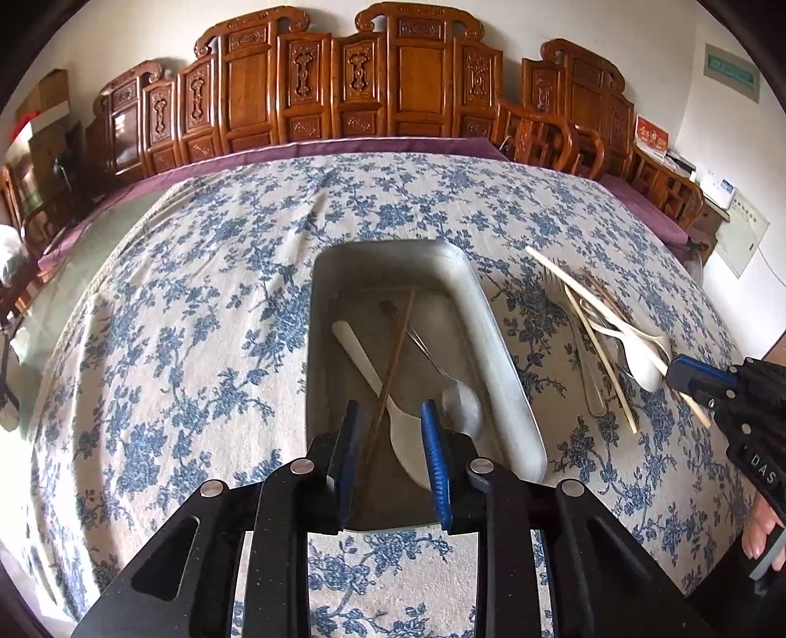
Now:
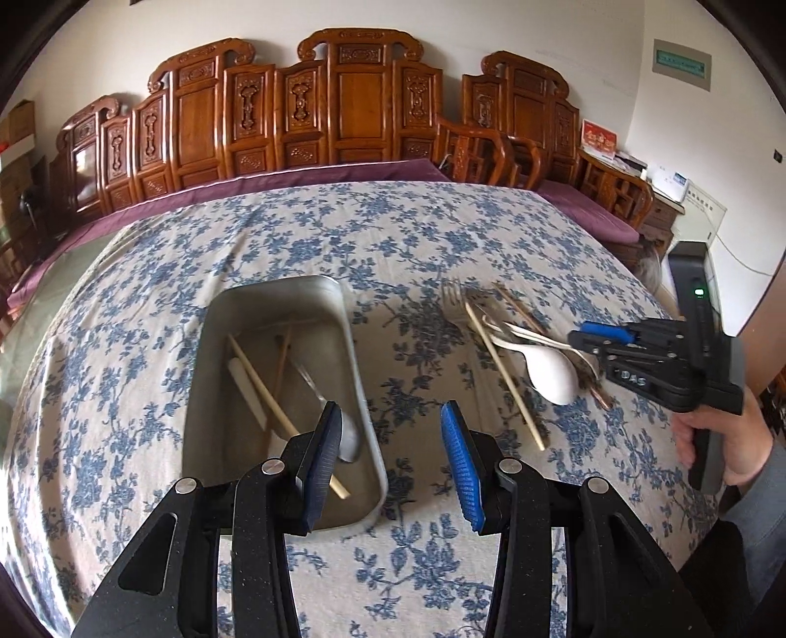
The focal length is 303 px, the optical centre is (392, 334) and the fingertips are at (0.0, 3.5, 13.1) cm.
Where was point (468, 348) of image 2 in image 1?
[573, 329]
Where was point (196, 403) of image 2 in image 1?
[313, 370]
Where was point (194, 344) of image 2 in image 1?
[281, 304]
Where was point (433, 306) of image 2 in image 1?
[534, 285]
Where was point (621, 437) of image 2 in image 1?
[689, 428]
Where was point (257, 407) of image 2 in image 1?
[371, 373]
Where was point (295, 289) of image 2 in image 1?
[407, 252]
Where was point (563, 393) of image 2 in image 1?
[651, 381]
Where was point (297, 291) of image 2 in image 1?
[409, 254]
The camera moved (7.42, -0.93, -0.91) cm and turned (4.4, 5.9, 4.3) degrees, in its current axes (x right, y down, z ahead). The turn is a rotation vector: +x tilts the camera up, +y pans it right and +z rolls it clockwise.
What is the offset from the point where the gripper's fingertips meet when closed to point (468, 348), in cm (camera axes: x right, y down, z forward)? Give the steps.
Same point in image 1: (573, 329)
Lens distortion: too large to triangulate
Estimated depth ~ 28.9 cm
Right of the camera ~ 7.5 cm
Down from the camera ~ 1.4 cm
Offset = (right, down, depth) - fingertips = (7.5, 1.4, 28.9) - (0.0, 3.5, 13.1) = (7.5, -2.1, 15.8) cm
Would the fingertips close on that exact spot? no
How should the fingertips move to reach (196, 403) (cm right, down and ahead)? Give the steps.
Same point in image 1: (313, 370)
Lens distortion: too large to triangulate
Estimated depth ~ 17.5 cm
Right of the camera ~ -13.7 cm
Down from the camera ~ 4.9 cm
Offset = (right, down, depth) - fingertips = (-13.7, 4.9, 17.5) - (0.0, 3.5, 13.1) = (-13.7, 1.4, 4.4) cm
Would the fingertips close on that exact spot? no
